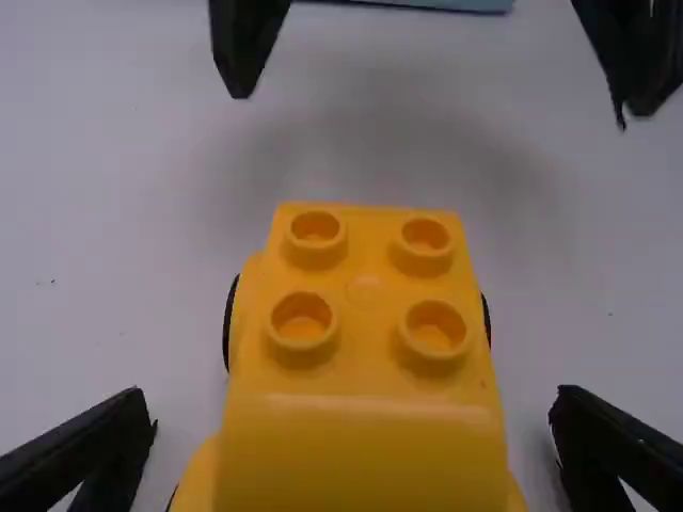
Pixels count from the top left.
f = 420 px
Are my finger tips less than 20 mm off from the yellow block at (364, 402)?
No
